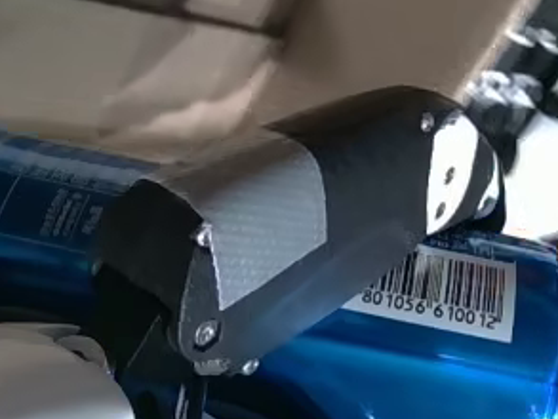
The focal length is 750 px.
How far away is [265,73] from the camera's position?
0.297 m

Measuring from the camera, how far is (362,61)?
9.95 inches

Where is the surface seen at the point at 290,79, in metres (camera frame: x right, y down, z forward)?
(0.005, -0.049, 0.286)

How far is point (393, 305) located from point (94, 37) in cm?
17.3

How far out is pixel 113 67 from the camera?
0.887 feet

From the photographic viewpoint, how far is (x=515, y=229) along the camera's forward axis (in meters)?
0.508

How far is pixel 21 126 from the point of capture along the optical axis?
10.88 inches

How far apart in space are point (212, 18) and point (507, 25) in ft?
0.362

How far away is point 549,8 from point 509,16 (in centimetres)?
11.7

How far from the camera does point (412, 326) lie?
123mm

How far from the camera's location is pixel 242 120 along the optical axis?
0.312 metres

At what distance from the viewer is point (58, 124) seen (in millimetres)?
282

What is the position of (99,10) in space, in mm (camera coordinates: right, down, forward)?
(-58, -65, 251)

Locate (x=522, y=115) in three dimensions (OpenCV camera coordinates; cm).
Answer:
(11.9, -4.6, 36.3)

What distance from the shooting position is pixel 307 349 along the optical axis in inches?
4.90
